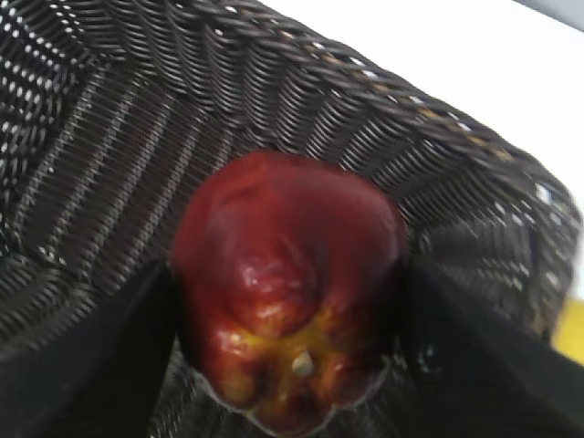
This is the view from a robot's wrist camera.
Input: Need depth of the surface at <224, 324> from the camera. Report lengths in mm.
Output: 95 mm
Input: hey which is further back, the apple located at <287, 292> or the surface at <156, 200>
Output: the surface at <156, 200>
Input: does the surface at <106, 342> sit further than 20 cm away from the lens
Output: no
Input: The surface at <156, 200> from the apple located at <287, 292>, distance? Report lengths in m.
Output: 0.210 m
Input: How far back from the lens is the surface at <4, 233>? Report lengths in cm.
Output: 28.1 cm
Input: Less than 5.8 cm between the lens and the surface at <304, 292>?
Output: no
